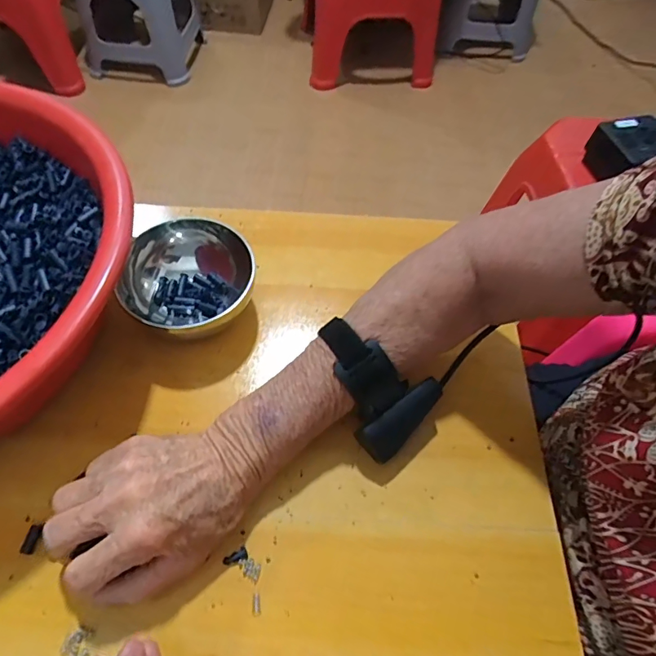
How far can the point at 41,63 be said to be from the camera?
4.323 feet

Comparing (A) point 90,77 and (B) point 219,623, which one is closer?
(B) point 219,623

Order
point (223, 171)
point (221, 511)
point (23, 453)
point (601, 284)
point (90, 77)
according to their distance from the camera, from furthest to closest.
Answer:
point (90, 77), point (223, 171), point (23, 453), point (221, 511), point (601, 284)

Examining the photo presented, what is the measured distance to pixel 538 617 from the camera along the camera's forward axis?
1.012 feet

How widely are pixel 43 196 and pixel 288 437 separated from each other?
11.01 inches

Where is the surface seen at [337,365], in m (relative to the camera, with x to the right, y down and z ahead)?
(0.006, 0.025, 0.317)

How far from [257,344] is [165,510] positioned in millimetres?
169

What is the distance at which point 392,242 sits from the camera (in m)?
0.474

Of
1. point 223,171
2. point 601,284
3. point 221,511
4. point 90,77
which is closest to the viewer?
point 601,284

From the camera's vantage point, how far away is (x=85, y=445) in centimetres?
34.5

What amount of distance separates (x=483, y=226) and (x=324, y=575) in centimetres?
25.8

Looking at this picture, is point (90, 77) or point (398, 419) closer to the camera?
point (398, 419)

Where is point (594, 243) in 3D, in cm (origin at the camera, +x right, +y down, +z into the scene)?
(14.6, -4.6, 26.0)

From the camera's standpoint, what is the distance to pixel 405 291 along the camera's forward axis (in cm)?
31.9

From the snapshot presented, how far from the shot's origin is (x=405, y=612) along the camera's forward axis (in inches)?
12.04

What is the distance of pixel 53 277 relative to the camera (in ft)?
1.065

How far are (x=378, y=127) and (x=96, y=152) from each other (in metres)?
1.159

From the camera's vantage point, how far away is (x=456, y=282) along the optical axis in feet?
1.027

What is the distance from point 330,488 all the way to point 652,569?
20.0cm

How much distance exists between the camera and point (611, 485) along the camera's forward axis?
288 millimetres

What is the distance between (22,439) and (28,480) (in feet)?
0.100

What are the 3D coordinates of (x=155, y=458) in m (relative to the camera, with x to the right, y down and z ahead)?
(-0.108, 0.082, 0.289)

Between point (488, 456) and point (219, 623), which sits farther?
point (488, 456)
